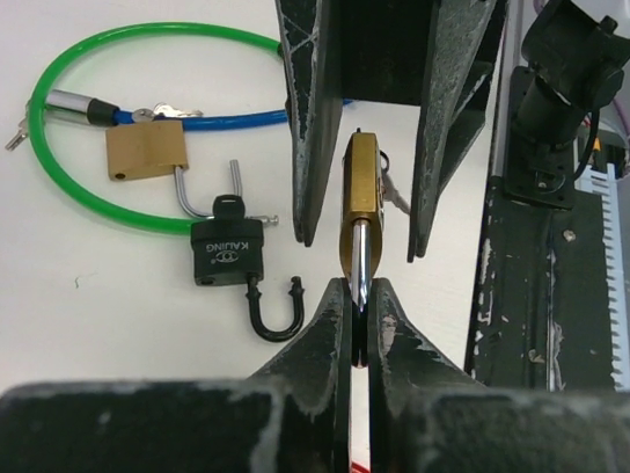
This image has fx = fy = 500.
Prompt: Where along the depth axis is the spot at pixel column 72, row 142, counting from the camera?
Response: Around 48 cm.

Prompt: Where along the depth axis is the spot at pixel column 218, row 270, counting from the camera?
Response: Around 39 cm.

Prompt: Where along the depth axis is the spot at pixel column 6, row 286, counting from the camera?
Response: Around 41 cm.

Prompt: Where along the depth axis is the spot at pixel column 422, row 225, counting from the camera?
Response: Around 15 cm.

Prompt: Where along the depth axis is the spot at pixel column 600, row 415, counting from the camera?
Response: Around 3 cm.

